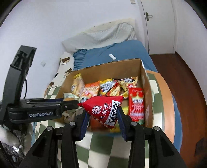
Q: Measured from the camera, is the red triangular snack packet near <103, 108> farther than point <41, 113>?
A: yes
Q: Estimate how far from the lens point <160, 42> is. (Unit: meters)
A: 1.19 m
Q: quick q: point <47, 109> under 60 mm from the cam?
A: no
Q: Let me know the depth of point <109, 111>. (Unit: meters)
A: 0.10 m
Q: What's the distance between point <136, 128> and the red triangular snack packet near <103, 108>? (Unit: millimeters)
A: 50 mm
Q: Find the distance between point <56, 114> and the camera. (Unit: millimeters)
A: 96 mm
